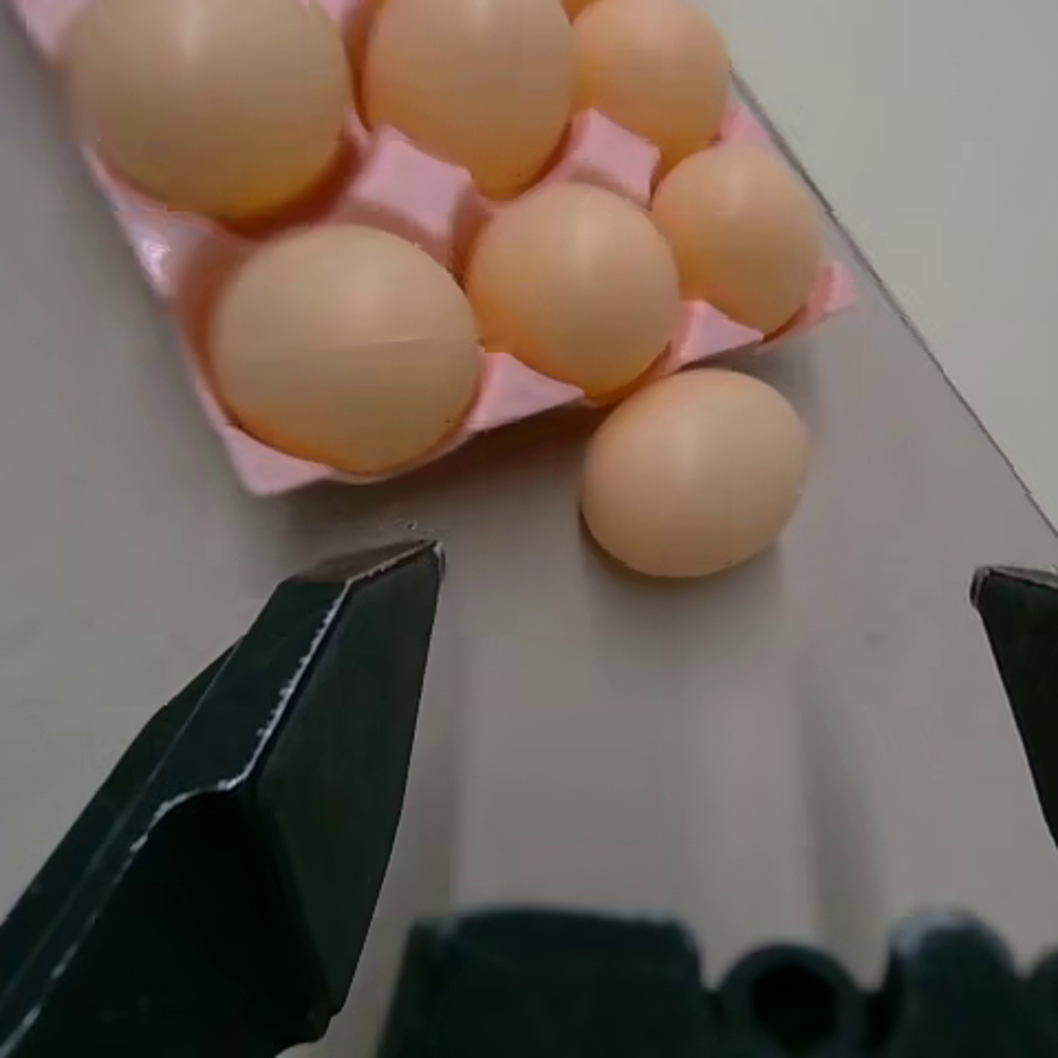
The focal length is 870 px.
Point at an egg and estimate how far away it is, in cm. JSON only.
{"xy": [697, 463], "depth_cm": 15.2}
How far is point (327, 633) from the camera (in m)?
0.069
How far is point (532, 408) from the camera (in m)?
0.150
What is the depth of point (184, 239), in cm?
13.5
